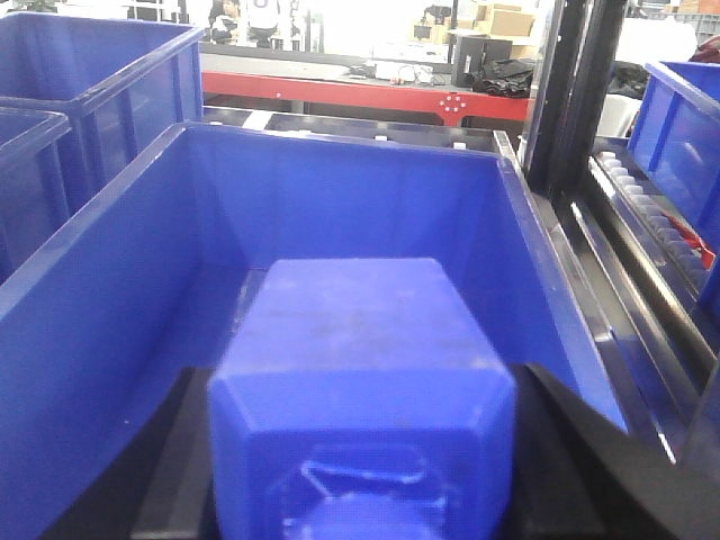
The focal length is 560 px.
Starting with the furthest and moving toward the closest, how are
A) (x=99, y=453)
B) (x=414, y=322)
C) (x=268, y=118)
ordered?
(x=268, y=118)
(x=99, y=453)
(x=414, y=322)

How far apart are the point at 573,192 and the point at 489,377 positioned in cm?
92.1

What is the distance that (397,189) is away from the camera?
615 mm

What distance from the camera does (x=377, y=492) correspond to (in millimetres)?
70

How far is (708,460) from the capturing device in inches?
15.71

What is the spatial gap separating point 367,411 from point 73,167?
2.094ft

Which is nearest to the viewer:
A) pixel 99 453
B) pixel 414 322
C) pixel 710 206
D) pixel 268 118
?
pixel 414 322

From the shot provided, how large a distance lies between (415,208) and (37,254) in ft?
1.249

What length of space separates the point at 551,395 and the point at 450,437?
0.036m

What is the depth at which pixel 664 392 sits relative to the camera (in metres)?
0.586

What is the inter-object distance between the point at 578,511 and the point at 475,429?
0.058 feet

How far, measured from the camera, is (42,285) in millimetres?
354

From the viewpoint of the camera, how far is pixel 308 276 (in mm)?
108

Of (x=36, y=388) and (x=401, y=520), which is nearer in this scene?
(x=401, y=520)

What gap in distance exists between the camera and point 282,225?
0.642m

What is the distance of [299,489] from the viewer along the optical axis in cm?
6.9

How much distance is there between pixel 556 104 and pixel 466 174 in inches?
15.07

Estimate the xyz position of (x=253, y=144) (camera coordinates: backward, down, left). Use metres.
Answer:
(-0.598, -0.115, 0.112)

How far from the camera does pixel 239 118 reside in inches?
41.89

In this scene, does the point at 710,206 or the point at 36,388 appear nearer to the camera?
the point at 36,388

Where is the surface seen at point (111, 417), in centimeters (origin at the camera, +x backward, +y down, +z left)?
(-45.4, 13.5, 19.9)

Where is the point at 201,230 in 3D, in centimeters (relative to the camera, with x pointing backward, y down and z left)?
(-63.6, -2.5, 17.8)

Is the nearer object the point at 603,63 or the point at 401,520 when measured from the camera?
the point at 401,520
